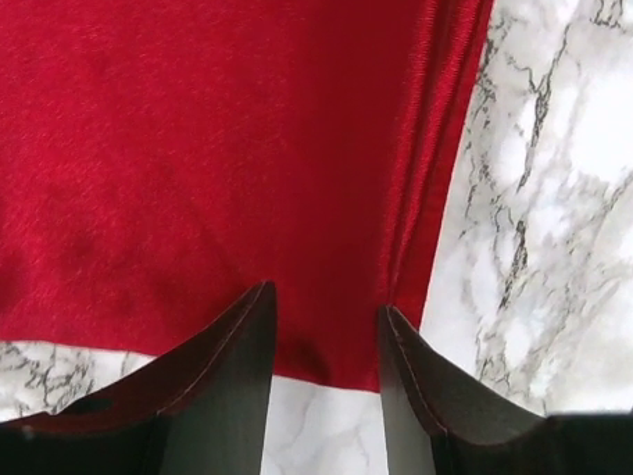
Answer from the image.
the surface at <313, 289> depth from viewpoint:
16.5 cm
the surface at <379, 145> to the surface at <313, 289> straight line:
4.8 cm
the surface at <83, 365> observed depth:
17.4 cm
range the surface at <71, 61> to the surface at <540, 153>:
13.3 cm
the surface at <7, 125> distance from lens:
14.6 cm
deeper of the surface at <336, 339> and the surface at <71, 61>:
The surface at <336, 339>
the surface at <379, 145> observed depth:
15.0 cm
